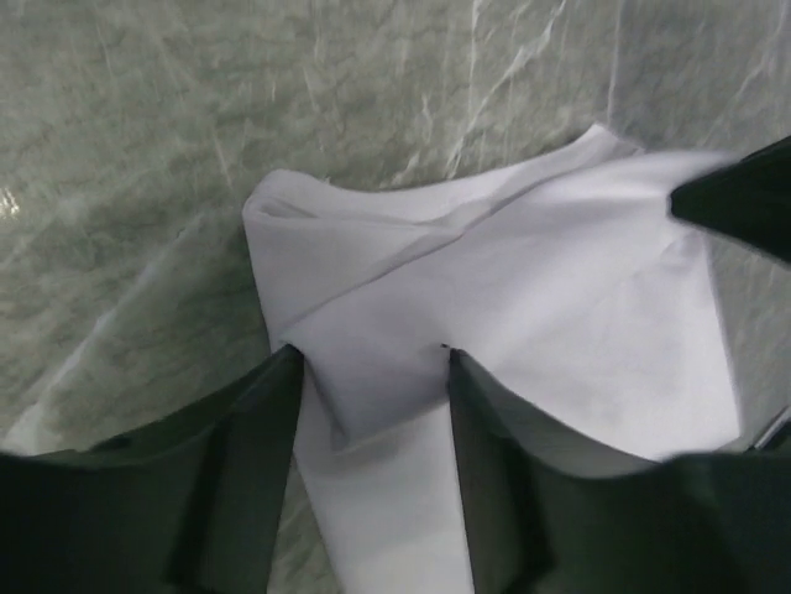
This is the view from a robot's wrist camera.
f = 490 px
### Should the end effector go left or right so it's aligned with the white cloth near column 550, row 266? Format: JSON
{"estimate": "right"}

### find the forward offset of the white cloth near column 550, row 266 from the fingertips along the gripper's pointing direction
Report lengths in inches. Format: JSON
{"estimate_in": 2.2}

